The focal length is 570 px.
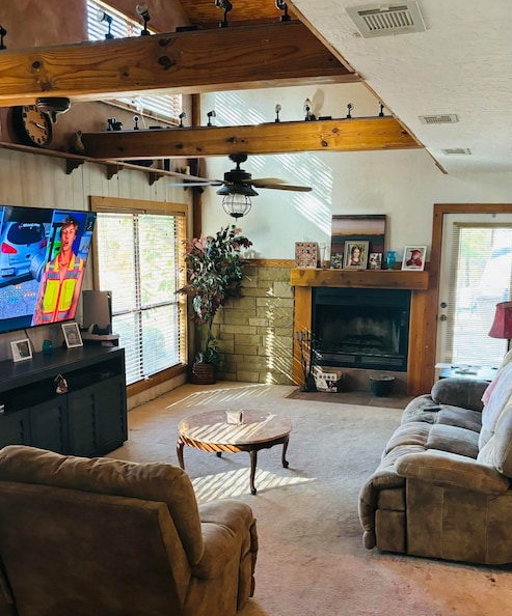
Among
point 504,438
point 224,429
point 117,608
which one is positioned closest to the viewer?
point 117,608

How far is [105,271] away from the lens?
546cm

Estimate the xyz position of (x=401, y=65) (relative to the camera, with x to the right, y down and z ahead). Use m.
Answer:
(0.55, -0.92, 2.13)

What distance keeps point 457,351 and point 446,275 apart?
84cm

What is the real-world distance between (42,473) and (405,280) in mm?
4760

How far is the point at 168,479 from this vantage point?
2.07 m

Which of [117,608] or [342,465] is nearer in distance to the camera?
[117,608]

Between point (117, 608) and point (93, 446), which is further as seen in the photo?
point (93, 446)

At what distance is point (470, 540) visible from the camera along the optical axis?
10.1 feet

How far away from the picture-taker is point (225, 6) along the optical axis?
7.35ft

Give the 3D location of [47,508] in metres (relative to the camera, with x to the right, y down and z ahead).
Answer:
(-0.76, 0.73, 2.11)

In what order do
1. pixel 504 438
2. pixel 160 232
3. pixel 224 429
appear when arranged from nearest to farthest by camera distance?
1. pixel 504 438
2. pixel 224 429
3. pixel 160 232

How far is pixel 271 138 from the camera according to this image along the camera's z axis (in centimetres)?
458

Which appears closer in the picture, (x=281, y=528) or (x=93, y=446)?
(x=281, y=528)

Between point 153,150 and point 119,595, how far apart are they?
3.63m

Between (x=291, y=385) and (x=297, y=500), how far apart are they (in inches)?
119

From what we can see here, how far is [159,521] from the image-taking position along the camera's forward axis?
6.51 feet

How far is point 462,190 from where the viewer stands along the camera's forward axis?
6.07m

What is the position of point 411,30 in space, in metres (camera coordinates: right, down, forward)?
(0.48, -0.86, 1.74)

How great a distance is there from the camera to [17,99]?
9.17ft

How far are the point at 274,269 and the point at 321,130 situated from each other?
2537 mm

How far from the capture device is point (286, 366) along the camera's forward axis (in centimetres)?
689

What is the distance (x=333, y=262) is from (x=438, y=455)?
11.8ft
